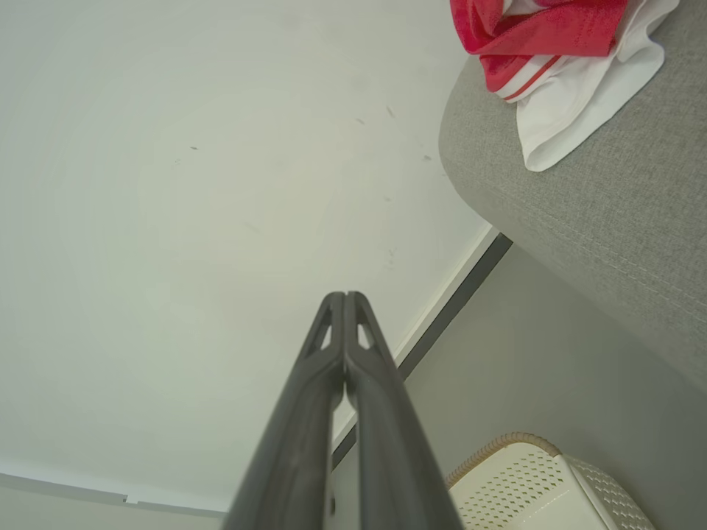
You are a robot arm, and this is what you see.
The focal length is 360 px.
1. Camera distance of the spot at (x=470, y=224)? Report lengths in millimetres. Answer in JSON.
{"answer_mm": 669}
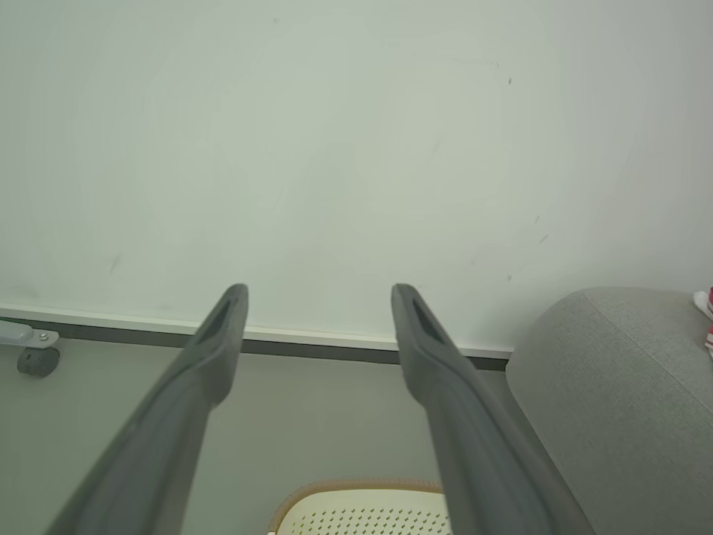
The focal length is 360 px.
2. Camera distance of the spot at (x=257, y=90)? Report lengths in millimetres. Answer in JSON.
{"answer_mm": 512}
